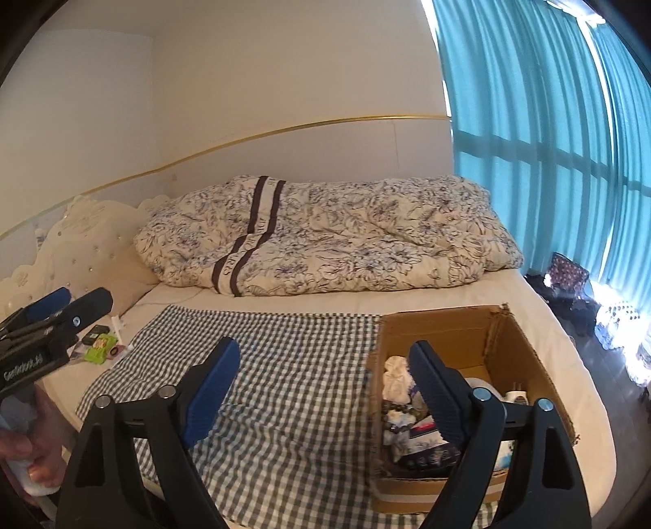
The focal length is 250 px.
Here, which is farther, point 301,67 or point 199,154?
point 199,154

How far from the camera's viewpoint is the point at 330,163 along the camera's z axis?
1.352m

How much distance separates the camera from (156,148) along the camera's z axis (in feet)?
4.932

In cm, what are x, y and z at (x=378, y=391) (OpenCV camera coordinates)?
(6.6, 14.5, 28.1)

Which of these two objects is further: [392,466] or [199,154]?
[199,154]

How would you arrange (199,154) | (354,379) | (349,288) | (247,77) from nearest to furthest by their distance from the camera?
(354,379) < (349,288) < (247,77) < (199,154)

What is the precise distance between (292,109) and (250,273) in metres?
1.056

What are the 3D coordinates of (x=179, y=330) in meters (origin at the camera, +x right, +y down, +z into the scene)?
(-0.455, 0.179, 0.679)

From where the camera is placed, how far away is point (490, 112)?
40.48 inches

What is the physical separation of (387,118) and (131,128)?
1816 mm

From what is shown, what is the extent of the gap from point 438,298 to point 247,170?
1365mm

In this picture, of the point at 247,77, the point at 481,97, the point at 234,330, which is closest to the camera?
the point at 234,330

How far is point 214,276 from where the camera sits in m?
0.876

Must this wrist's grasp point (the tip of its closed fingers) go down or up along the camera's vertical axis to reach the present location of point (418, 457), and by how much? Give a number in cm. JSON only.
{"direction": "down", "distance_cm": 18.9}

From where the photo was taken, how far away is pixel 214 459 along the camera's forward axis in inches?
12.26

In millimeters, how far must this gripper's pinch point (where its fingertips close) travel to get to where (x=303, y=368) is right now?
423

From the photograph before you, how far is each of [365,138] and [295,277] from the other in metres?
0.951

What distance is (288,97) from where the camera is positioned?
122.1 centimetres

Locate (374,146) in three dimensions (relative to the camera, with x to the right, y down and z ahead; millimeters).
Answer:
(274, -709, 1259)

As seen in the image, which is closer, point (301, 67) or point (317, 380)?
point (317, 380)

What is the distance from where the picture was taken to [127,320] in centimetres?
76.0

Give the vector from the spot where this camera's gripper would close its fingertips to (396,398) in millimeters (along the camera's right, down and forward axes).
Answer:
(108, 154, 209)

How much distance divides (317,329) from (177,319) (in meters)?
0.495

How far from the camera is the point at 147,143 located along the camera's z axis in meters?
1.411

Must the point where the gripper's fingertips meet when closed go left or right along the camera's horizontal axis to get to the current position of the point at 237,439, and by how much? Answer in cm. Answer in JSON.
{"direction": "left", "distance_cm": 15.7}

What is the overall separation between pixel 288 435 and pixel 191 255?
90.7cm

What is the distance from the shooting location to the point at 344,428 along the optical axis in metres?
0.367
